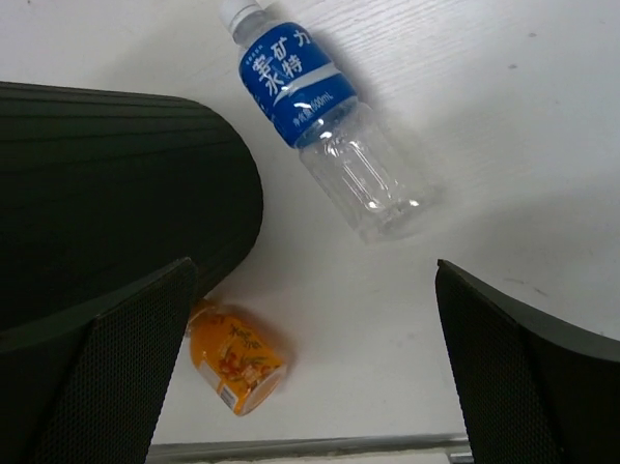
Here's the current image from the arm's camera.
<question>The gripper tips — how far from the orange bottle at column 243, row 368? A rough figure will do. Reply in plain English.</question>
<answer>26 centimeters, roughly.</answer>
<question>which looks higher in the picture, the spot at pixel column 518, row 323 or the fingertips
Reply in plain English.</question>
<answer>In the picture, the fingertips appear higher than the spot at pixel column 518, row 323.</answer>
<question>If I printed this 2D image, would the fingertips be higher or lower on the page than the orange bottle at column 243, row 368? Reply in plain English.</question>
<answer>The fingertips are higher in the 2D image.</answer>
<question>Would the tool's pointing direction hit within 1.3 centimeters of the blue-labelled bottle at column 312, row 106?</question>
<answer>Nope.</answer>
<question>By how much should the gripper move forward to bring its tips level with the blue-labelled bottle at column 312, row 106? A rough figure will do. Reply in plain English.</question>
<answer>Roughly 14 centimeters ahead of the tips.</answer>
